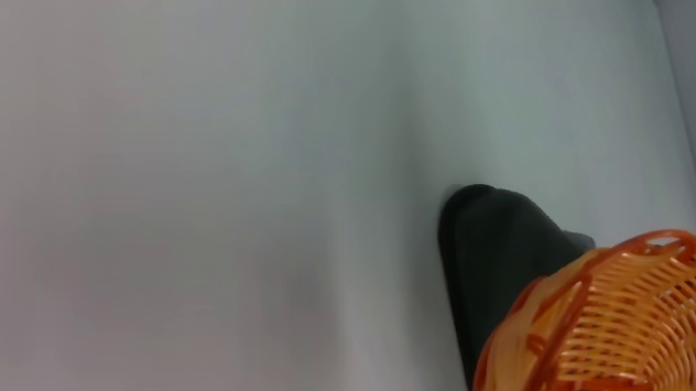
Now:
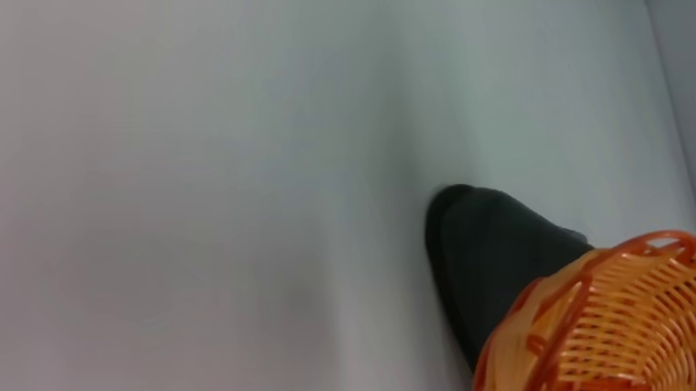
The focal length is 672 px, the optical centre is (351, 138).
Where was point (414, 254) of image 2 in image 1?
[426, 253]
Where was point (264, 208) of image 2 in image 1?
[280, 204]
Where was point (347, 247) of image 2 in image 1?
[360, 244]
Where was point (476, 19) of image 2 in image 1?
[489, 21]
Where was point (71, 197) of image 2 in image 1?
[94, 190]
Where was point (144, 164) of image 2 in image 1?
[165, 159]
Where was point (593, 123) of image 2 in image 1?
[602, 127]
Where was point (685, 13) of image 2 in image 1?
out of view
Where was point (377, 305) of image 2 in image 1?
[388, 303]
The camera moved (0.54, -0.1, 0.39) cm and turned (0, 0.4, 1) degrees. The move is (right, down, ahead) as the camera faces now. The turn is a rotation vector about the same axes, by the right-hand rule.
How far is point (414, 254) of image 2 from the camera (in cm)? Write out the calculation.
Match in image 1: (426, 253)
Lens distortion: small
With the camera's turn undone = (426, 253) rotated by (0, -0.4, -1) degrees = (423, 252)
Disparity in x = 423 - 414 = 9 px, too small to triangulate
Depth ~ 36.9 cm
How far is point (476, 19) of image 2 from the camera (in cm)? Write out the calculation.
Match in image 1: (489, 21)
Lens distortion: small
With the camera's turn undone = (489, 21) rotated by (0, -0.4, -1) degrees = (482, 19)
Disparity in x = 482 - 476 = 6 px, too small to triangulate
Depth ~ 47.1 cm
